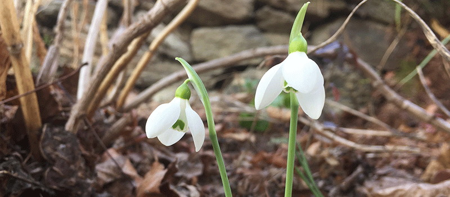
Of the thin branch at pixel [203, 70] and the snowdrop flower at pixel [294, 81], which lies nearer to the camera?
The snowdrop flower, I think.
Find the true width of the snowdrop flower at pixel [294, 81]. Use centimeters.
2.8 cm
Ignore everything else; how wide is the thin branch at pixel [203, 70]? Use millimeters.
8 mm
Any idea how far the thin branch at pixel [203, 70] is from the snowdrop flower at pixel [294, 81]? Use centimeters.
About 18.5 cm, straight-line.
